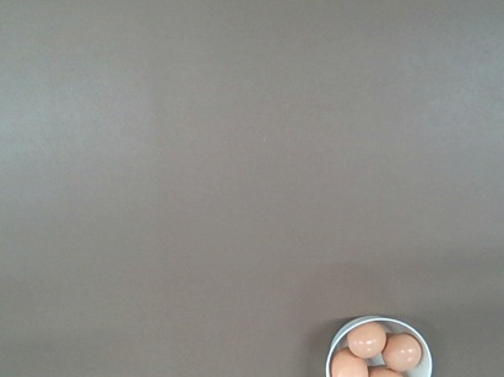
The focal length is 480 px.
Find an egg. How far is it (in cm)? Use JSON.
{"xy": [347, 369], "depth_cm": 52.5}
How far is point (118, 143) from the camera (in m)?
0.540
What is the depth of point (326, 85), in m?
0.531
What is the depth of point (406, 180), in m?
0.544
